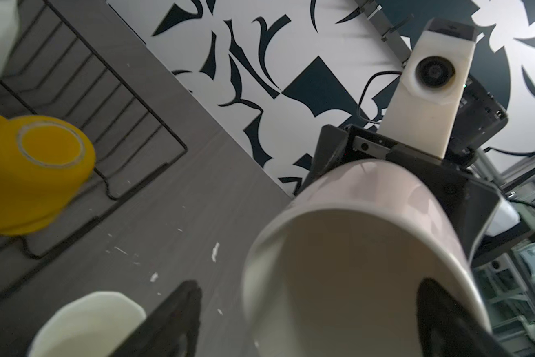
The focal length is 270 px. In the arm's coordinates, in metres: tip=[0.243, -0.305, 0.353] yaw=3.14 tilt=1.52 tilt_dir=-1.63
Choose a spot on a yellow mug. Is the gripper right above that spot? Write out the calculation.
Yellow mug: pixel (34, 162)
Spot straight below the gripper: (263, 325)
Offset right in the image: about -0.137 m
Offset up in the image: about 0.150 m
Image right, in the arm's axes = (cos(yaw), sin(yaw)) = (cos(3.14), sin(3.14)) = (-1.000, 0.002)
Image up, in the arm's axes = (-sin(yaw), cos(yaw)) = (-0.002, -1.000)
Move = offset right * image right + offset up * image up = -0.137 * (-1.000, 0.002) + 0.150 * (-0.002, -1.000) = (0.137, -0.150) m
New position = tip + move = (0.243, -0.305) + (0.137, -0.150) = (0.380, -0.455) m
Distance to move = sqrt(0.137^2 + (-0.150)^2) = 0.203 m
Lined up (within 0.02 m)? 0.203 >= 0.02, so no
